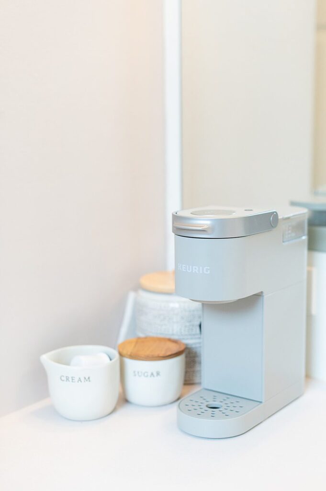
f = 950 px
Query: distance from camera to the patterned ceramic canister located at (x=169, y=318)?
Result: about 1.46 m
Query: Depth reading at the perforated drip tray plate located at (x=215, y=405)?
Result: about 1.32 m
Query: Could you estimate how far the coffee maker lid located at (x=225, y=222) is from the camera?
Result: about 1.22 m
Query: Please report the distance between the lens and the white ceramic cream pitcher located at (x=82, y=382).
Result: about 1.32 m
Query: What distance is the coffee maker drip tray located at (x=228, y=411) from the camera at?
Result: about 1.30 m
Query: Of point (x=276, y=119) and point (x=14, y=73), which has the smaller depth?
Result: point (x=14, y=73)
